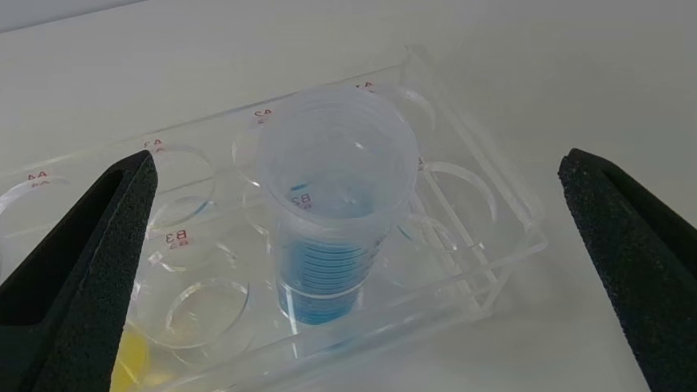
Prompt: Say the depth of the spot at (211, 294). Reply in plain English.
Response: Looking through the camera, the spot at (211, 294) is about 21.5 centimetres away.

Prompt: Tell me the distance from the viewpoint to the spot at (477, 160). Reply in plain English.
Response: The camera sees the spot at (477, 160) at a depth of 26.2 centimetres.

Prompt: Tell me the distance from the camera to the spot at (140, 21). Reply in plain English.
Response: The picture puts the spot at (140, 21) at a depth of 31.2 centimetres.

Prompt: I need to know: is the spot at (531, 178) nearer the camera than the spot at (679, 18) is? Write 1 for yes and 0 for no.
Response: 1

